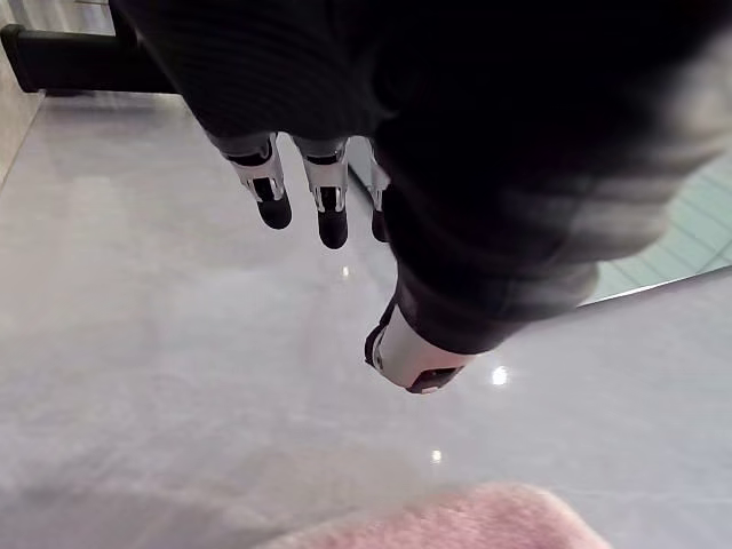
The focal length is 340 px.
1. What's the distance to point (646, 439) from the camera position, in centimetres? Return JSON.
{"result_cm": 21.4}
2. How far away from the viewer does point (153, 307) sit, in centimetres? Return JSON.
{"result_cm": 21.5}
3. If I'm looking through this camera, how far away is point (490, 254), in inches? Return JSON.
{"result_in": 2.3}
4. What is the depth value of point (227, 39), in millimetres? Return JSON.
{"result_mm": 61}
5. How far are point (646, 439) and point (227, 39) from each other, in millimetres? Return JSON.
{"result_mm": 284}
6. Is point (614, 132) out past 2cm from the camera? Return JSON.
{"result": true}
